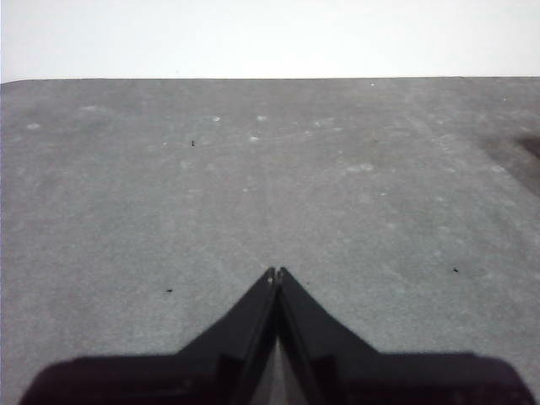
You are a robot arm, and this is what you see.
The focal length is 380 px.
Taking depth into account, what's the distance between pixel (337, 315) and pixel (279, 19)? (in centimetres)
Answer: roughly 55.5 cm
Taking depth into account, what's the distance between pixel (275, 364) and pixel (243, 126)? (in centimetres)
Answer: roughly 35.7 cm
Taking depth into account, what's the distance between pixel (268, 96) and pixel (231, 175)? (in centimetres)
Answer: roughly 26.2 cm
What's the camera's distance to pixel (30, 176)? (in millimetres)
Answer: roughly 396 mm
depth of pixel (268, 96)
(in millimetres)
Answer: roughly 628 mm
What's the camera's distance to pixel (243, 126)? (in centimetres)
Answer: roughly 52.2 cm
